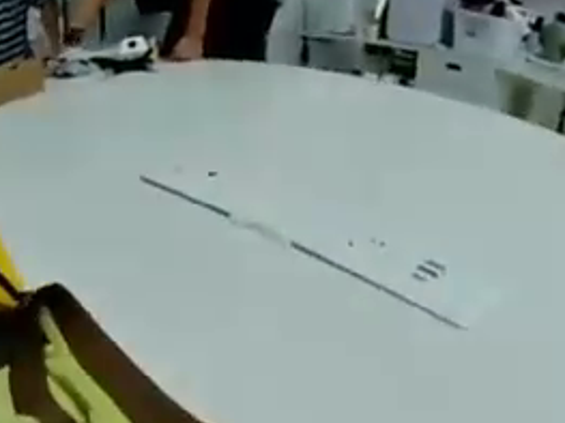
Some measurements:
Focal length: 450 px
Determine whether the flat white strip at (321, 248) is located at a distance greater than 0.4 m from the camera. Return a boolean.
Answer:
false
I need to know which of the spot at pixel (134, 63) and the spot at pixel (226, 348) is farther from the camera.
Answer:
The spot at pixel (134, 63) lies farther out.
What depth would a depth sensor at the camera report for the spot at pixel (475, 86)? In m, please.
Answer:
I'd estimate 1.963 m.
Am I right that the spot at pixel (203, 192) is closer to the camera than the spot at pixel (153, 31), or not? Return a boolean.
Answer:
true
What is the distance between the flat white strip at (321, 248) and the spot at pixel (344, 284), measured point to point? In m, please.
Answer:
~0.039 m
